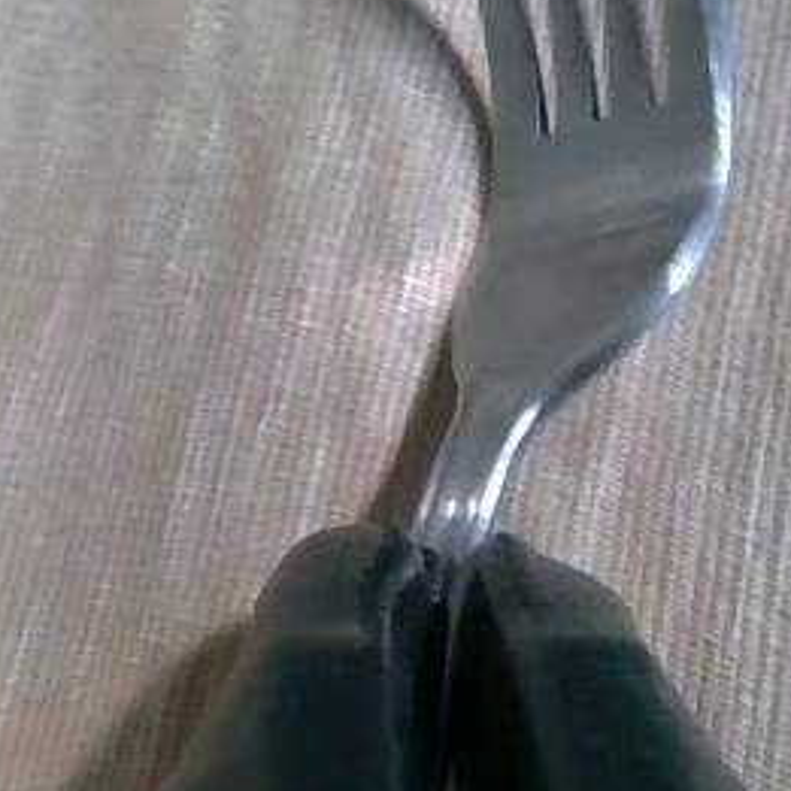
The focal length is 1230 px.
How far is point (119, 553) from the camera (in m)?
0.122
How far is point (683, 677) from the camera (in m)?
0.108
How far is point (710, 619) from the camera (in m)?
0.109
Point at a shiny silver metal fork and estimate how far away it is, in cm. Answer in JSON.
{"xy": [613, 150], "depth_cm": 12.6}
